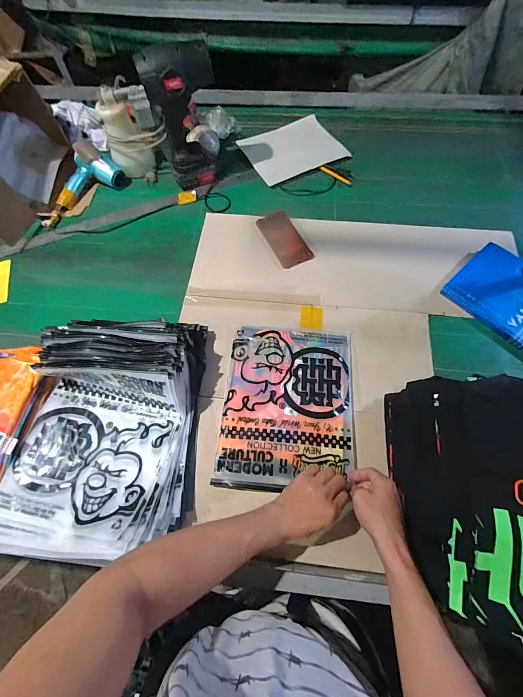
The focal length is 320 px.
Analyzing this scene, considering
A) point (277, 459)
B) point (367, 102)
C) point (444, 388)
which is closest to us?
point (444, 388)

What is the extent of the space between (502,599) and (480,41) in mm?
1745

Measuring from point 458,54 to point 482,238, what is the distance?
105.6 centimetres

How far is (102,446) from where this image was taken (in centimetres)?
56.3

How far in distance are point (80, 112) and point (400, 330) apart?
1.130 meters

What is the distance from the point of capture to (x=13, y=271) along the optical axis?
2.593 feet

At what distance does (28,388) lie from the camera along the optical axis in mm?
577

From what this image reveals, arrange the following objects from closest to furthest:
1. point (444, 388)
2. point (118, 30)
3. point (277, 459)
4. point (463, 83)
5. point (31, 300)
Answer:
point (444, 388) → point (277, 459) → point (31, 300) → point (463, 83) → point (118, 30)

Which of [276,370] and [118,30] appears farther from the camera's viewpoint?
[118,30]

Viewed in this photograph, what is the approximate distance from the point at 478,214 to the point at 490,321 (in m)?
0.315

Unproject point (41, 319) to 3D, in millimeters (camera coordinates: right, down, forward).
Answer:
(-513, -69, 742)

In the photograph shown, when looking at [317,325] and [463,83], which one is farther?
[463,83]

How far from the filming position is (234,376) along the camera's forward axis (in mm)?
630

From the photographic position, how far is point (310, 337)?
0.653m

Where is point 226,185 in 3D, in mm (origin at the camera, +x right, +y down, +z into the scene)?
(-97, -452, 880)

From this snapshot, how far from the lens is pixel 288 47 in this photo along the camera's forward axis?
1.453 m

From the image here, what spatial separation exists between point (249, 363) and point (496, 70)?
1702mm

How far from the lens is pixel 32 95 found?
2.723ft

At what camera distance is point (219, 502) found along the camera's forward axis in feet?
1.817

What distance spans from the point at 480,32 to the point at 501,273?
1159 mm

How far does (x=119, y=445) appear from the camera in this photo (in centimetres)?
56.1

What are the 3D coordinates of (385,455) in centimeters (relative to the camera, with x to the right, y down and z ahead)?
(21.8, 18.8, 56.0)

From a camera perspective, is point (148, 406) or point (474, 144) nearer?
point (148, 406)
